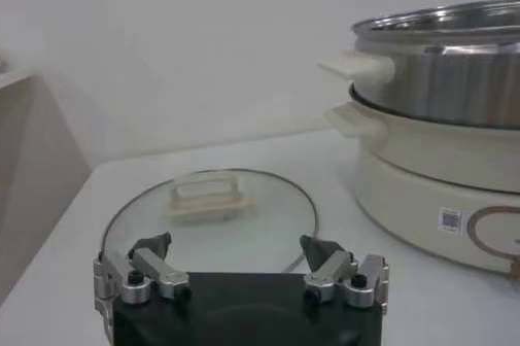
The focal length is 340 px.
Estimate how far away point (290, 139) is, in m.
0.655
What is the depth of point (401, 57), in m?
0.286
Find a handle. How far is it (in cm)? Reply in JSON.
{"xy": [361, 67], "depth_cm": 30.6}
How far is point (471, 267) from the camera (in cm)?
32.2
